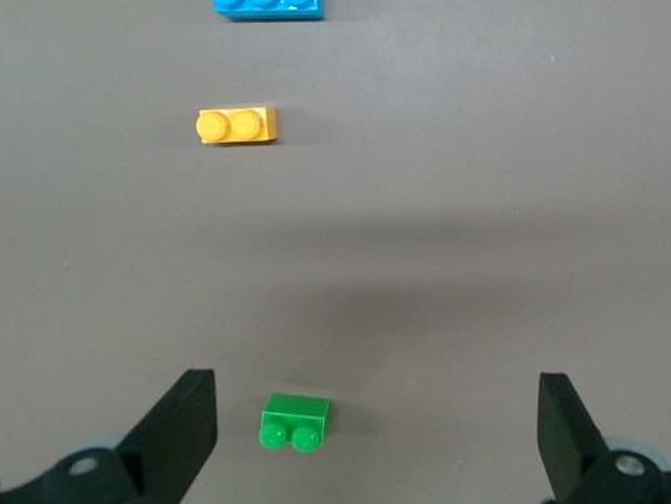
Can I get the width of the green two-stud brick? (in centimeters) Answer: approximately 6.4 centimeters
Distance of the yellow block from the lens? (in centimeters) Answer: approximately 49.5 centimeters
